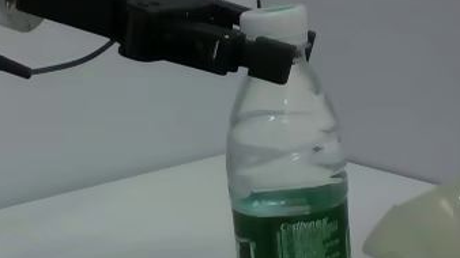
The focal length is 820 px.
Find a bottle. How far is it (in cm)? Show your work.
Position in the image: (286, 159)
Edge pixels: (230, 189), (345, 178)
Span in pixels = sqrt((345 - 230)^2 + (189 - 178)^2) = 116 px
Physical span: about 5.7 cm
Distance = focal length * physical span / span in pixels = 820 * 5.7 / 116 = 40.3 cm
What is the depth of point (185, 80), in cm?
86.7
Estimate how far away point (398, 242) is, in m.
0.441
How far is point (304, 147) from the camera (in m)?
0.393
